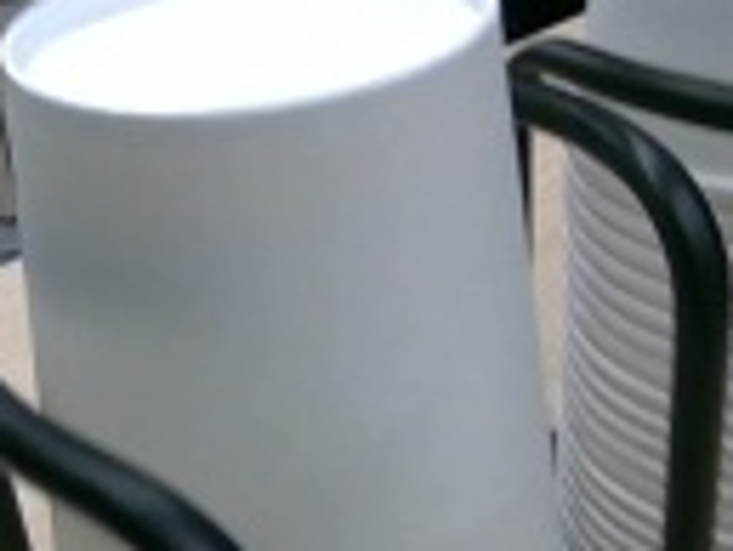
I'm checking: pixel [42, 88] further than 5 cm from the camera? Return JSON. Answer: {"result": true}
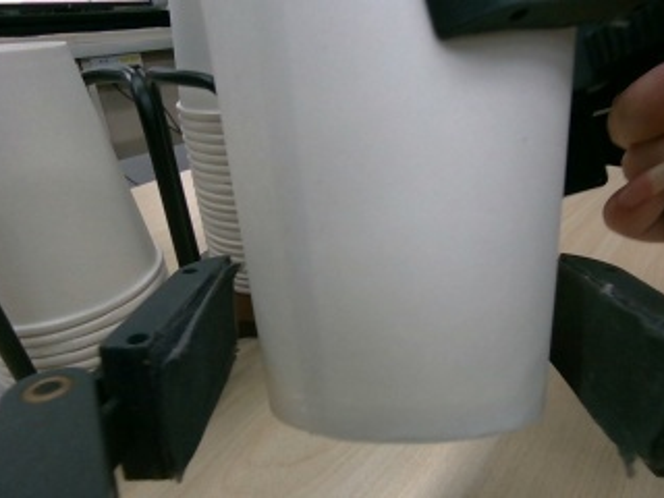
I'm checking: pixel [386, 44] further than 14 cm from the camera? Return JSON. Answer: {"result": false}
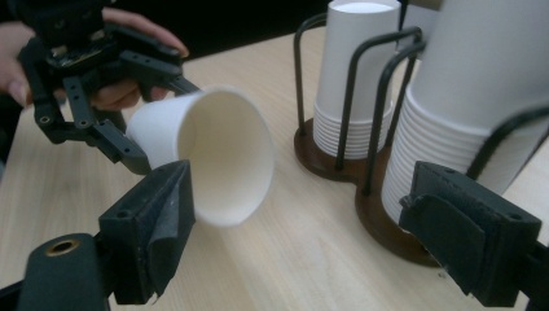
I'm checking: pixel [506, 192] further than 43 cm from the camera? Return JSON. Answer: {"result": false}
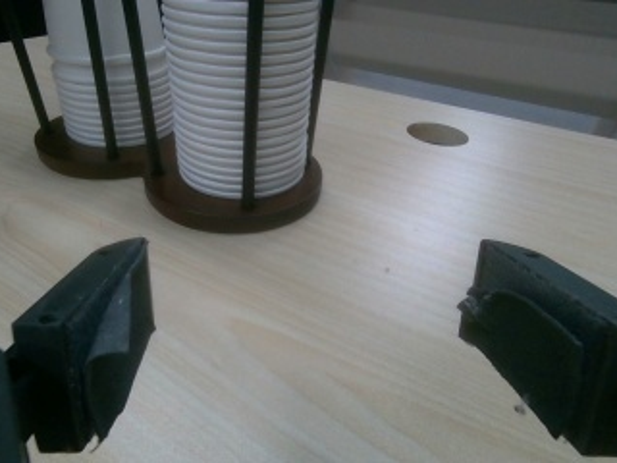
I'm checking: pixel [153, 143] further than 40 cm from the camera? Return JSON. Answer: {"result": false}
